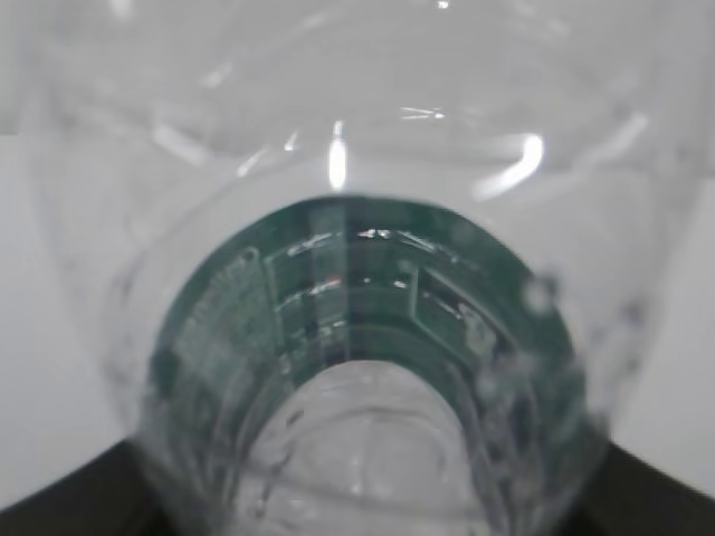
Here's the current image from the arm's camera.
camera range to the surface at (18,429) ... 21.7 centimetres.
the surface at (667,417) compared to the surface at (2,268), nearer ... The surface at (667,417).
the surface at (69,457) range from camera ... 20.9 centimetres.
the surface at (687,280) camera depth ... 30.2 centimetres.
measured depth of the surface at (38,262) ... 29.2 centimetres.
viewer distance to the surface at (50,331) ... 25.7 centimetres.
